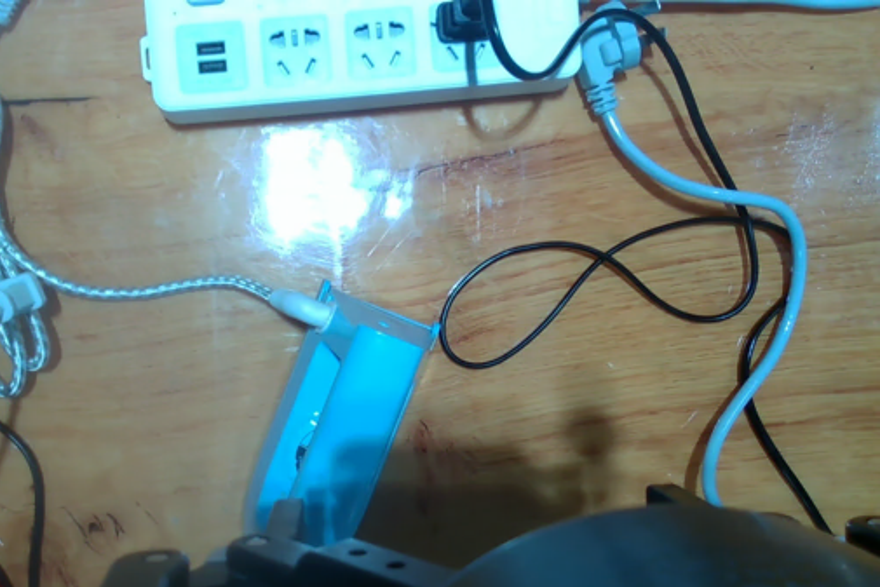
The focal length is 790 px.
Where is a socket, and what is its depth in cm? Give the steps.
Pixel: (293, 35)
Endpoints: (262, 53), (330, 49)
Size in pixels = √((330 - 262)² + (53 - 49)²) = 68 px
Physical size ≈ 3.4 cm
Depth = focal length × physical size / size in pixels = 790 × 3.4 / 68 = 39.5 cm
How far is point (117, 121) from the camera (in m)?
0.425
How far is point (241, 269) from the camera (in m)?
0.426
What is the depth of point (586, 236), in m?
0.424
